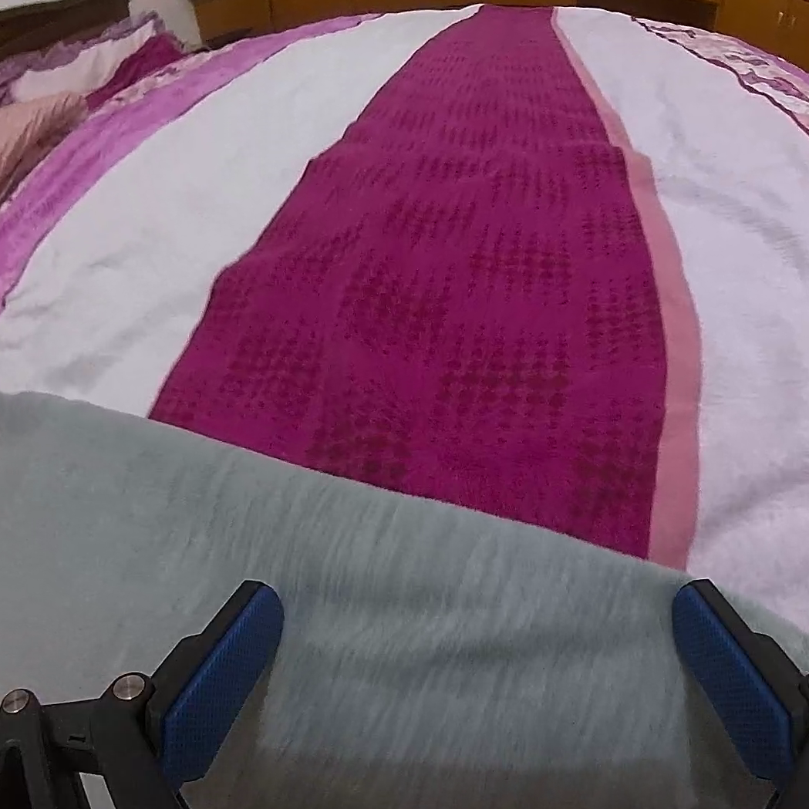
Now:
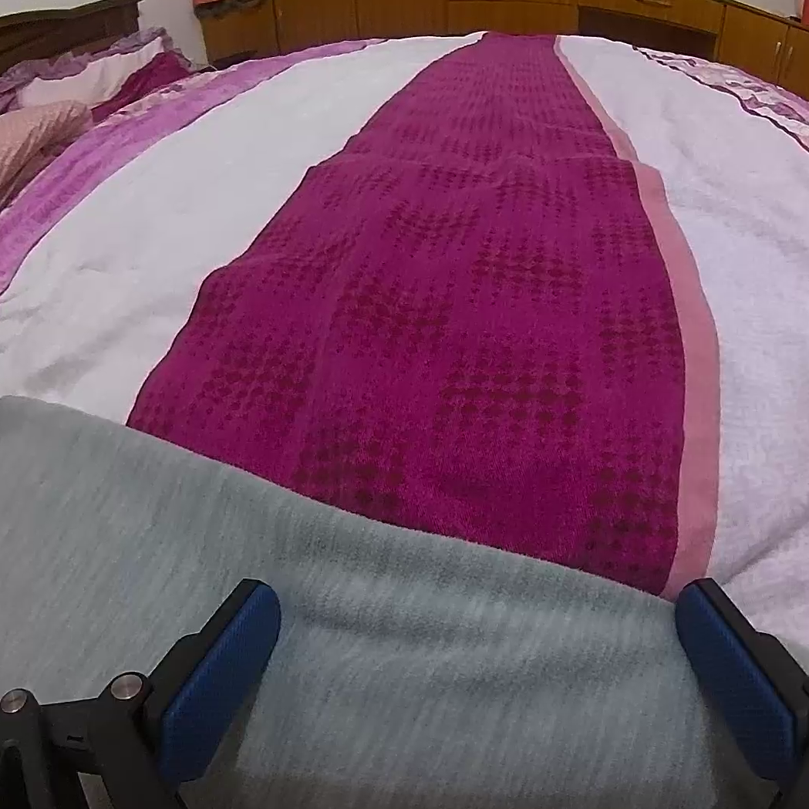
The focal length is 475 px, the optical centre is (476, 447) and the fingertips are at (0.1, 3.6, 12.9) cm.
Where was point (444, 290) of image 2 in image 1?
[443, 282]
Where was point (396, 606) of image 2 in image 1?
[399, 575]
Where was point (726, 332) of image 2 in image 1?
[707, 315]
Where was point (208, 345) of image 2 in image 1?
[224, 339]
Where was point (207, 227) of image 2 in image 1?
[215, 222]
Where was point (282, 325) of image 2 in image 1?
[293, 317]
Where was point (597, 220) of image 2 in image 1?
[588, 209]
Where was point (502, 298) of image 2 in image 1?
[496, 291]
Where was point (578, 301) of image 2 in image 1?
[567, 290]
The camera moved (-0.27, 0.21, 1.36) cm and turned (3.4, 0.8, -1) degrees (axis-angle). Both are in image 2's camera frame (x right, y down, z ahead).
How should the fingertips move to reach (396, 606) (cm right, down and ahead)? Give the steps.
Same point in image 1: (399, 575)
Lens distortion: small
Without the rotation = (399, 575) rotated by (-3.4, -0.8, 1) degrees = (388, 605)
Parallax in x = 388 - 396 = -8 px, too small to triangulate
Estimated depth ≈ 8.9 cm
Right of the camera = (x - centre x) · depth / focal length = (396 - 476) · 8.9 / 475 = -1.5 cm
Down from the camera = (y - centre y) · depth / focal length = (606 - 447) · 8.9 / 475 = 3.0 cm
Offset = (right, down, depth) - fingertips = (-1.5, 3.0, 8.9) - (0.1, 3.6, 12.9) = (-1.6, -0.6, -4.0) cm
If I closed now, would that point be between the fingertips? maybe
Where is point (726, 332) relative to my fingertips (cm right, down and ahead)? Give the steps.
Same point in image 1: (707, 315)
Lens distortion: too large to triangulate
Estimated depth ≈ 13.4 cm
Right of the camera ≈ 8.0 cm
Down from the camera ≈ -3.7 cm
Offset = (right, down, depth) - fingertips = (8.0, -3.7, 13.4) - (0.1, 3.6, 12.9) = (7.9, -7.3, 0.5) cm
If I closed now, would that point be between the fingertips? no
